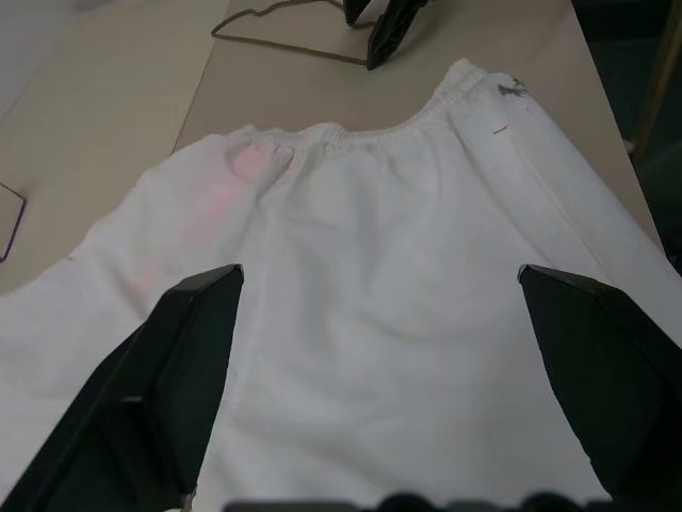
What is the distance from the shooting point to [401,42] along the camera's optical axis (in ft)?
1.25

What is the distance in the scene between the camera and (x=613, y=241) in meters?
0.22

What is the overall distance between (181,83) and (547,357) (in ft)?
1.67

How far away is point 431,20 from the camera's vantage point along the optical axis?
0.39m

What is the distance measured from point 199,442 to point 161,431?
0.02 m

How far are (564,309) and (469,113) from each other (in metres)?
0.23

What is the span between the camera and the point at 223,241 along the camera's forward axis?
1.007ft

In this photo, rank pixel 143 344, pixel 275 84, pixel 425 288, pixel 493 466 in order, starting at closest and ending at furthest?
pixel 143 344
pixel 493 466
pixel 425 288
pixel 275 84

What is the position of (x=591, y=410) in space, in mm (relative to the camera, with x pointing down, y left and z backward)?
(28, -47, -77)

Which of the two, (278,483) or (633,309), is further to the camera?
(278,483)

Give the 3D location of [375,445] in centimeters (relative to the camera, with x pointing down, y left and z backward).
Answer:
(9.3, -1.8, -20.6)

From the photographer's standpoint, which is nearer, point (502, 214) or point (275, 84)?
point (502, 214)

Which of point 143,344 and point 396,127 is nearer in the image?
point 143,344

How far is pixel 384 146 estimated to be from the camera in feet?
1.00

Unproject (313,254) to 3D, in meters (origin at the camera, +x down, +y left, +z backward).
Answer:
(-0.002, 0.017, -0.274)

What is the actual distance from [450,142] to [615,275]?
133 millimetres

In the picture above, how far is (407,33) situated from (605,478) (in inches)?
15.71

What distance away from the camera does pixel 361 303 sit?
0.25 meters

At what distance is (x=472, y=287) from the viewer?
0.23 m

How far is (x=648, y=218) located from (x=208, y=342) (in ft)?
0.80

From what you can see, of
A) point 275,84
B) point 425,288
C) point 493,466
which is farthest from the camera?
point 275,84

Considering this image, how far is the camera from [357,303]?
252 millimetres

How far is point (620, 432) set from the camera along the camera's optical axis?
0.227ft
